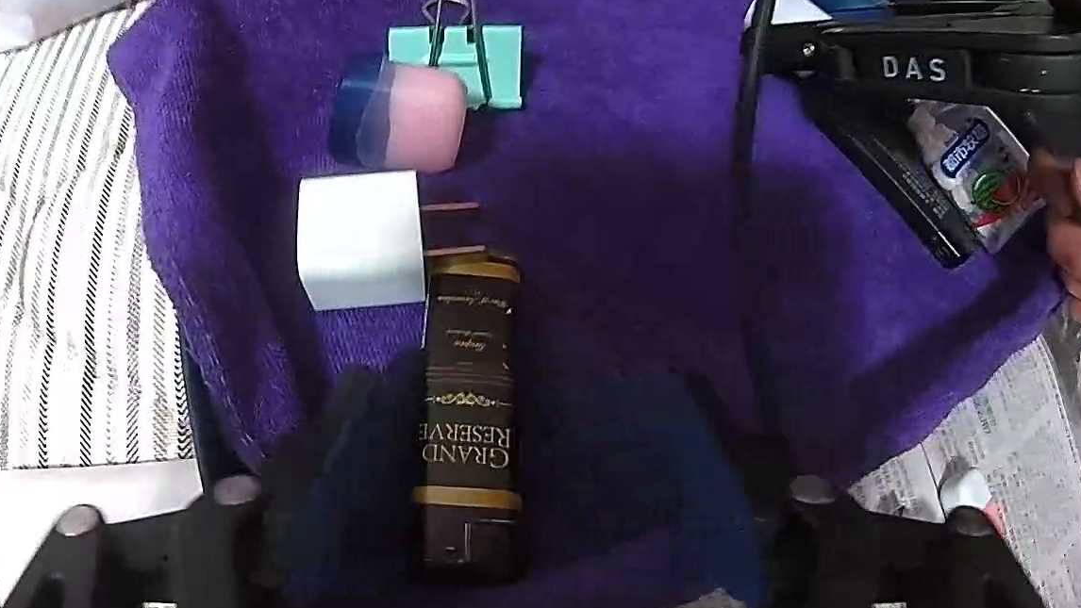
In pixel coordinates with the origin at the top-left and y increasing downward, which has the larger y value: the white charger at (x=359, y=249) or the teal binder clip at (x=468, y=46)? The white charger
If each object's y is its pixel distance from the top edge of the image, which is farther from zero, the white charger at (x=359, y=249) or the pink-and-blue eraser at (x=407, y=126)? The white charger
